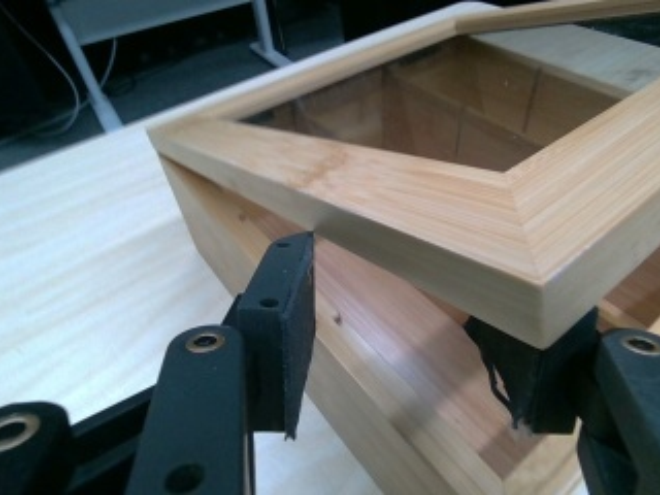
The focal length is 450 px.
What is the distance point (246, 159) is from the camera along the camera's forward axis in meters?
0.17

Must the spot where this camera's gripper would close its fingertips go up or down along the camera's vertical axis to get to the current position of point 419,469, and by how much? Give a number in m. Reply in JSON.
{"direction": "down", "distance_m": 0.050}

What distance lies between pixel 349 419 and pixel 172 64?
8.000 feet

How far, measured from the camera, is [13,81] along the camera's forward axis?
160.4cm

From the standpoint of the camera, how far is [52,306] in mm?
274

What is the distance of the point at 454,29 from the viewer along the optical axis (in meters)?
0.31

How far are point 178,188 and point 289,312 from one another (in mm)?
184

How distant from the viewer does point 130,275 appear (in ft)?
0.94

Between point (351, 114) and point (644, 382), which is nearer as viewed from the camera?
point (644, 382)

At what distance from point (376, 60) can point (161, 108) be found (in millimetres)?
1849

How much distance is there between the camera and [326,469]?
19.0 centimetres

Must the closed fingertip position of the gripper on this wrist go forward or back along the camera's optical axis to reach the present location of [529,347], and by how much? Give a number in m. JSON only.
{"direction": "back", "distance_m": 0.037}

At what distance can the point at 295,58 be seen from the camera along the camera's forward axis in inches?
86.41

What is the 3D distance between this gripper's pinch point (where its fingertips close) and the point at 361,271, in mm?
153

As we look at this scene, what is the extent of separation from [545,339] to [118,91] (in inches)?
92.36

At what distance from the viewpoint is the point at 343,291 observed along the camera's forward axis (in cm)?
25.6

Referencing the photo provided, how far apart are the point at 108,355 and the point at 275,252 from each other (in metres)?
0.19

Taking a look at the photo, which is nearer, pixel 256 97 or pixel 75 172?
pixel 256 97

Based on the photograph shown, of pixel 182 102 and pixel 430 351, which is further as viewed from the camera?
pixel 182 102

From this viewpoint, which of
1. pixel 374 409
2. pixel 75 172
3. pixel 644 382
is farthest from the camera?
pixel 75 172

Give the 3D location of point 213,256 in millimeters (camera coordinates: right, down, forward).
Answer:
(-64, 5, 251)

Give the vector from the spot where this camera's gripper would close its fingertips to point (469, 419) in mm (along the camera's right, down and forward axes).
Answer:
(46, 69, 83)

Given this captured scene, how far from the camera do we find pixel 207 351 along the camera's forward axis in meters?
0.07

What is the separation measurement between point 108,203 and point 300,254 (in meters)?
0.30

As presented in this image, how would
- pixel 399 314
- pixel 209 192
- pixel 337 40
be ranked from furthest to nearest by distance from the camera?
1. pixel 337 40
2. pixel 399 314
3. pixel 209 192

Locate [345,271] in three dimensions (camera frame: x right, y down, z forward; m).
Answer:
(0.010, 0.014, 0.267)

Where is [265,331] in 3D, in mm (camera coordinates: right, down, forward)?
(-11, 14, 76)
